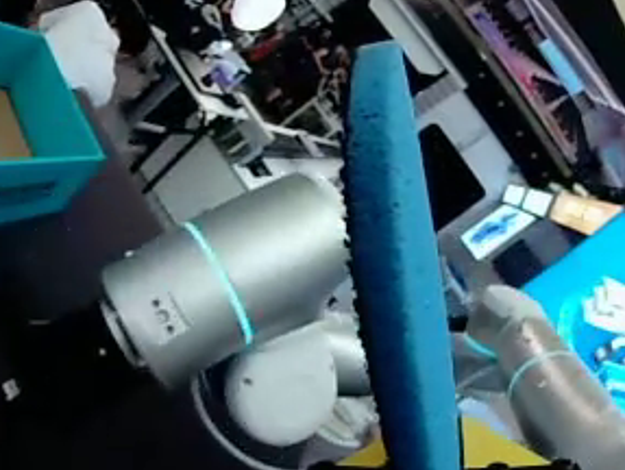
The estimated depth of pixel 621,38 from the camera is 443.1 centimeters.
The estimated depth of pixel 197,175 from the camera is 259.5 centimeters.
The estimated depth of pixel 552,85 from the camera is 547.7 centimeters.
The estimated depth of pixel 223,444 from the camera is 72.2 centimeters.
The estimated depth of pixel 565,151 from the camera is 564.5 centimeters.
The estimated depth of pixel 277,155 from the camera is 341.2 centimeters.
